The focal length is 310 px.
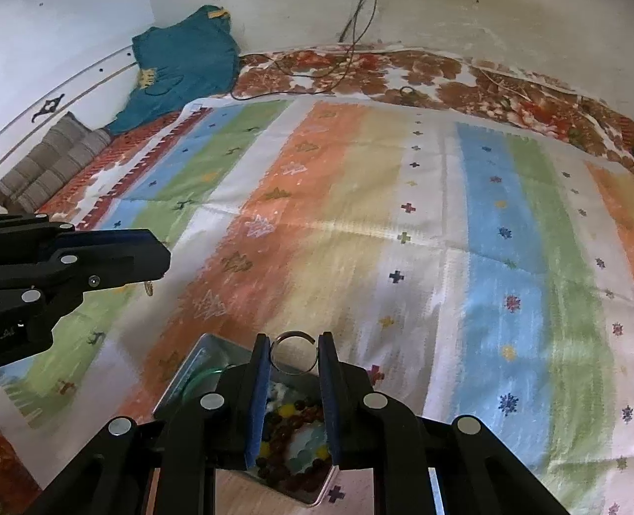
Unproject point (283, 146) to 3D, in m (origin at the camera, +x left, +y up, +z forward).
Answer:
(0.060, 0.205, 0.536)

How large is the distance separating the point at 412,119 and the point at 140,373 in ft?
2.153

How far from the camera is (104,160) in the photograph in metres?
0.648

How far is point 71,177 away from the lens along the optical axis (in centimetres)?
60.9

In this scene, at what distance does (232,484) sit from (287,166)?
1.492 feet

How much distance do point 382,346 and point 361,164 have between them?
308 mm

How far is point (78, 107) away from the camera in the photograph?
71.9cm

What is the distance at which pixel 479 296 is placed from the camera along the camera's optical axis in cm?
30.5

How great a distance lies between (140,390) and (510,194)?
0.575 meters

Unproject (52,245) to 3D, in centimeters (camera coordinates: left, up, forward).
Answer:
(11.7, 0.7, 9.8)

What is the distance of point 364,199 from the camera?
0.423 metres

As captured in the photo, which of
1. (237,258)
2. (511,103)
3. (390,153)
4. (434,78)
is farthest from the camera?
(434,78)

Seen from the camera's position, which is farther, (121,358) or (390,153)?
(390,153)

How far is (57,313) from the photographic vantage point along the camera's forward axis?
0.232ft

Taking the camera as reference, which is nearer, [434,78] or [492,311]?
[492,311]

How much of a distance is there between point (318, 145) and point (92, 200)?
1.619 feet

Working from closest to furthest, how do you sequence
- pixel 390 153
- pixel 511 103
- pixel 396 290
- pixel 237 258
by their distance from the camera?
pixel 396 290 < pixel 237 258 < pixel 390 153 < pixel 511 103

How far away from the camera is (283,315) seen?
0.317 metres

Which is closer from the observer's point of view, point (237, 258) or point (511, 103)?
point (237, 258)

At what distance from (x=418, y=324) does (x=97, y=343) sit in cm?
37.7

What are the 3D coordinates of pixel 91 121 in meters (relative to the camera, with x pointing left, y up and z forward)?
(0.783, 0.497, 0.781)

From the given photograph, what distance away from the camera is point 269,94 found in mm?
735

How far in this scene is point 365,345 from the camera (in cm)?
28.6
